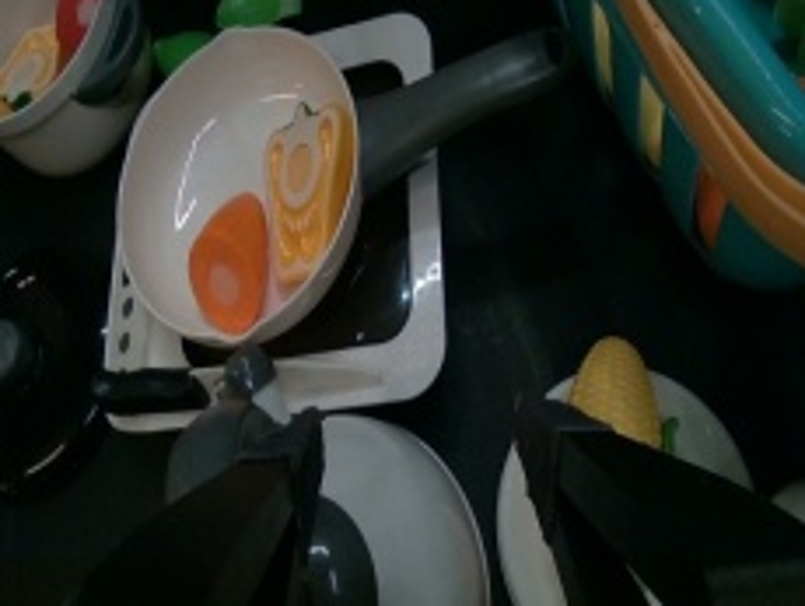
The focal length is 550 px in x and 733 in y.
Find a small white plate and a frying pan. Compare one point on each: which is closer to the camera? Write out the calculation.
Small white plate: at (526, 562), depth ≈ 22.7 cm
Frying pan: at (201, 141), depth ≈ 26.9 cm
Comparison: 22.7 < 26.9
Closer to the camera: small white plate
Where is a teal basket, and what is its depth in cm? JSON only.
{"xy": [701, 5], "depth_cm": 13.5}
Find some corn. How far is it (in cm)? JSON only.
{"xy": [624, 376], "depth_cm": 20.0}
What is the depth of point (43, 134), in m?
0.30
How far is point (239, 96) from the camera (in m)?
0.27
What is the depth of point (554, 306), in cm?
26.1
